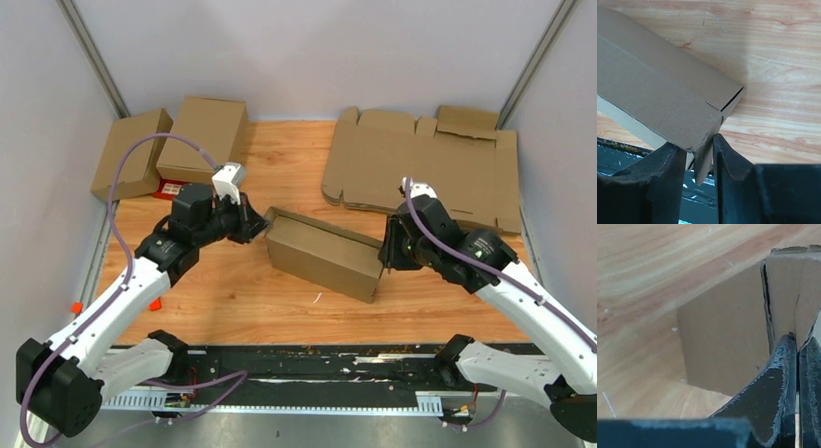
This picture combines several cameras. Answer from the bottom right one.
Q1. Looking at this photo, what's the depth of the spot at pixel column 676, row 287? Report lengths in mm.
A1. 340

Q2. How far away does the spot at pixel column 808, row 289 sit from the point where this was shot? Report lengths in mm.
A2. 139

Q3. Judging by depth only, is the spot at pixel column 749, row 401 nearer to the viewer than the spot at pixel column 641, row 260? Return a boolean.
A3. true

